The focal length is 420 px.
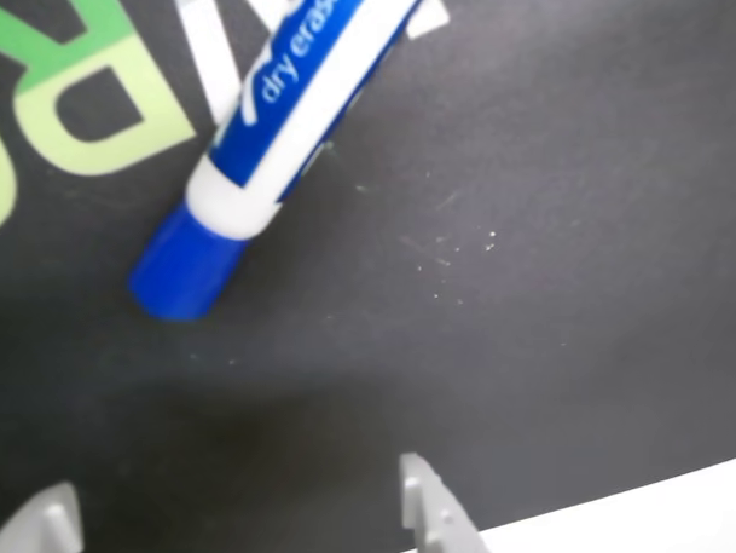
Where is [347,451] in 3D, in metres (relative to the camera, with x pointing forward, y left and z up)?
(0.143, 0.007, -0.060)

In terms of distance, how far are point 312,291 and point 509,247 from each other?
5.1cm

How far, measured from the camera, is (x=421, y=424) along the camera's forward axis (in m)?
0.138

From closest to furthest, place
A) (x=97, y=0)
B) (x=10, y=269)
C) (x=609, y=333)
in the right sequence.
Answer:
(x=97, y=0) → (x=10, y=269) → (x=609, y=333)

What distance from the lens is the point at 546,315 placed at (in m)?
0.117

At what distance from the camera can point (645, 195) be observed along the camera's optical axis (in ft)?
0.327

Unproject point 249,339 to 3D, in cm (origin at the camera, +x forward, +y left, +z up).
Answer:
(11.6, 3.3, -1.7)

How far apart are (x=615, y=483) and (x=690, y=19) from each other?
0.158 meters

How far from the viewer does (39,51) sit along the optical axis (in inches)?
3.07

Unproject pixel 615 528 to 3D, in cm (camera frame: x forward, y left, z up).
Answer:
(18.0, -10.8, -10.9)

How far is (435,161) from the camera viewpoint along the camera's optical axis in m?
0.093

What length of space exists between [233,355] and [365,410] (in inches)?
1.76

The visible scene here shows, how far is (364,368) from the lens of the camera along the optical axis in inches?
4.88

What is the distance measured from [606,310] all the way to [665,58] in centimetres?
6.4

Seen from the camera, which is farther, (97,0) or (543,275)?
(543,275)

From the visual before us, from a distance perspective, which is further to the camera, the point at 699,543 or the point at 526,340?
the point at 699,543

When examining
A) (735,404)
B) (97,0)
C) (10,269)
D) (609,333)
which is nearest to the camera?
(97,0)

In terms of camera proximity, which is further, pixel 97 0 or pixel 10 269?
pixel 10 269

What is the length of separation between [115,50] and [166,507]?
14.8 centimetres

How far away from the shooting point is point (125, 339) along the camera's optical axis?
0.372ft

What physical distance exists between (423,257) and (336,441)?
7.3 centimetres

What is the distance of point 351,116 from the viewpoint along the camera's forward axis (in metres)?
0.087

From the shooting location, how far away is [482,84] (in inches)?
3.34
